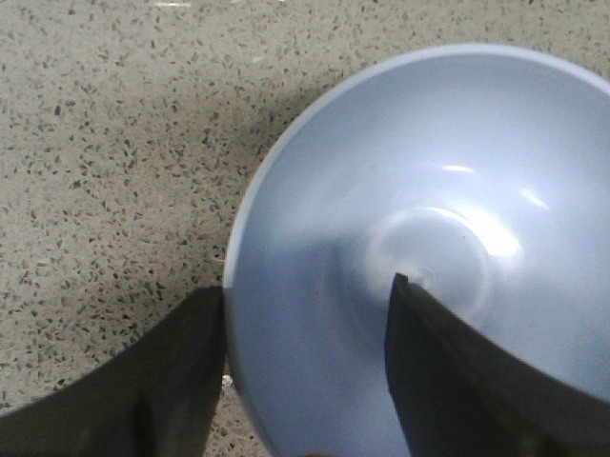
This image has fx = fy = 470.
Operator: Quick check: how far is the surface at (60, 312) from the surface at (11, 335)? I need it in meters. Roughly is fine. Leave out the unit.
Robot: 0.02
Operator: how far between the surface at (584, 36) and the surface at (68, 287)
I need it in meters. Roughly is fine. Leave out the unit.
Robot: 0.22
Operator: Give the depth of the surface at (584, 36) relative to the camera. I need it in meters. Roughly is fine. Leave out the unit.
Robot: 0.19
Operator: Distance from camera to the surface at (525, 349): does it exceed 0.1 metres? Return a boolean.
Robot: true
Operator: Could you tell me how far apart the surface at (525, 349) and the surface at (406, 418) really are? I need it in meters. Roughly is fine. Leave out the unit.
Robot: 0.08
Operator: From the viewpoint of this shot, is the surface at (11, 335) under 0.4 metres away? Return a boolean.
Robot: true
